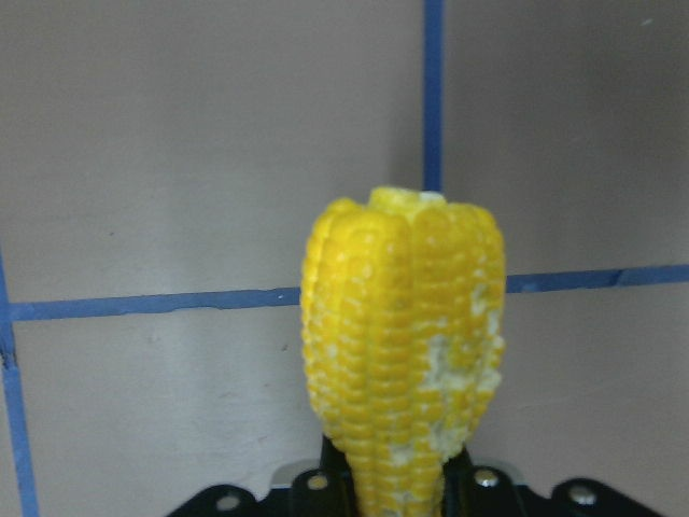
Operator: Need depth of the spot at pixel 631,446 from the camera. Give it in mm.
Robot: 332 mm.
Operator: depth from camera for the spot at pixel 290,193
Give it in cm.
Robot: 29.4 cm.
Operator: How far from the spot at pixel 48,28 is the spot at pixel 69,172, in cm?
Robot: 7.9 cm.
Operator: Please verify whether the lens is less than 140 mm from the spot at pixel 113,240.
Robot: Nope.
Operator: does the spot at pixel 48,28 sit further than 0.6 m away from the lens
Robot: Nope.
